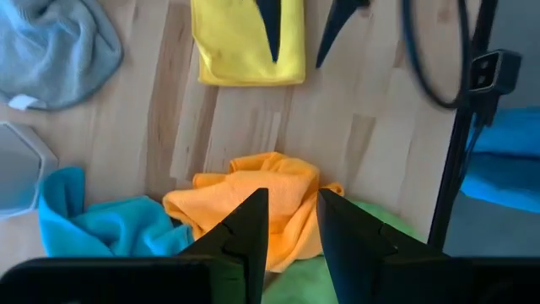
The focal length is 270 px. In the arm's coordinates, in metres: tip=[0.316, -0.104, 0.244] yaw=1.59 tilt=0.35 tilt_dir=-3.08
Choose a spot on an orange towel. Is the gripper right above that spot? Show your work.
Orange towel: at (280, 178)
Going straight down, the gripper lands at: (284, 172)
Offset right in the image ≈ -0.004 m
Offset up in the image ≈ -0.007 m
Image right, in the arm's axes = (cos(yaw), sin(yaw)) = (cos(1.59), sin(1.59)) = (-0.019, 1.000)
Image up, in the arm's axes = (-sin(yaw), cos(yaw)) = (-1.000, -0.019)
Move = offset right · image right + offset up · image up = -0.004 · (-0.019, 1.000) + (-0.007) · (-1.000, -0.019) = (0.007, -0.004) m
New position = tip + move = (0.316, -0.104) + (0.007, -0.004) = (0.323, -0.108) m
Distance to move = √(0.007² + (-0.004)²) = 0.008 m
Lined up (within 0.02 m)? 0.008 < 0.02, so yes
